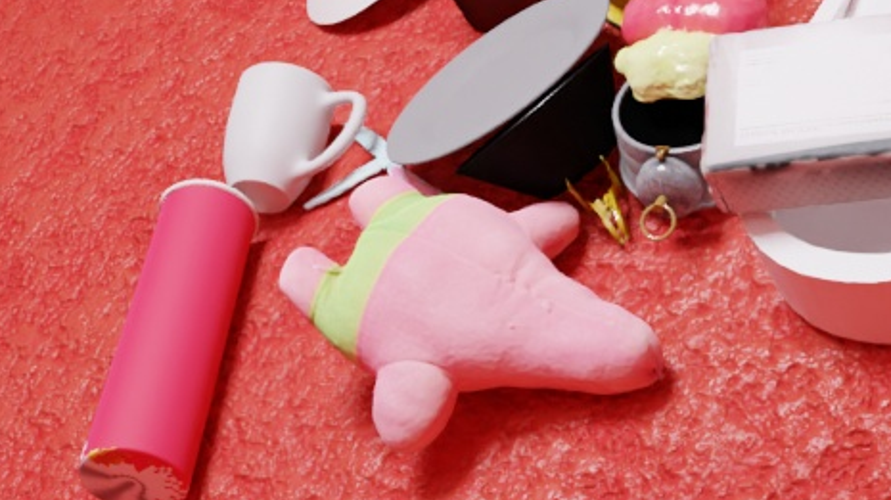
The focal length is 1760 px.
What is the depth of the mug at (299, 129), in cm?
122.9
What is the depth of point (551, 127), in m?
1.054
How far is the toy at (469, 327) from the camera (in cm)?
100.0
